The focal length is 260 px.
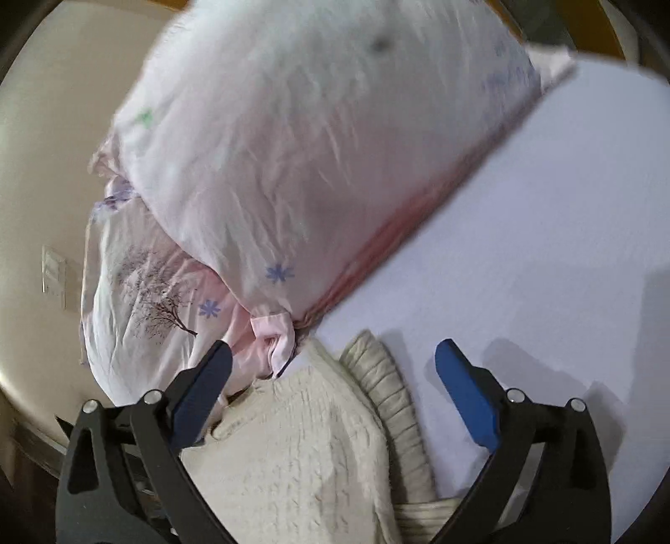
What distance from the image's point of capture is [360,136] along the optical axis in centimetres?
17.1

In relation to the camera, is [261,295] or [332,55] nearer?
[332,55]

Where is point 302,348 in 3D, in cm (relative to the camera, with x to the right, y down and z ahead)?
(-3.8, 7.8, 27.3)

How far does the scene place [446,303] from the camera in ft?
0.544

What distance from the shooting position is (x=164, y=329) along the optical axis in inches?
10.93

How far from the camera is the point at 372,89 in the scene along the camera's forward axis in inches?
5.86

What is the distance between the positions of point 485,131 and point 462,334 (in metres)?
0.178

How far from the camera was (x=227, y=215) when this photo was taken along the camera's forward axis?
7.86 inches

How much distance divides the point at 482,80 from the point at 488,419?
0.787ft

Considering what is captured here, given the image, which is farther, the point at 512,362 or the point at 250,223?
the point at 250,223

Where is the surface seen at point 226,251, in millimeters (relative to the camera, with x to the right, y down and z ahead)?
(-100, -23, 218)

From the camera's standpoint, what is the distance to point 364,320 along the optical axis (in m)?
0.224

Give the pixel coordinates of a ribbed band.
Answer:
(390, 398)

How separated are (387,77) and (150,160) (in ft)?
0.733

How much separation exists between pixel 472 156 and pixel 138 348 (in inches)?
18.24

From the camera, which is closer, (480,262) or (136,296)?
(480,262)

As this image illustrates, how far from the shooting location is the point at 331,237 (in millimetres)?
223

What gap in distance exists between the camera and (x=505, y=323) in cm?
12.5
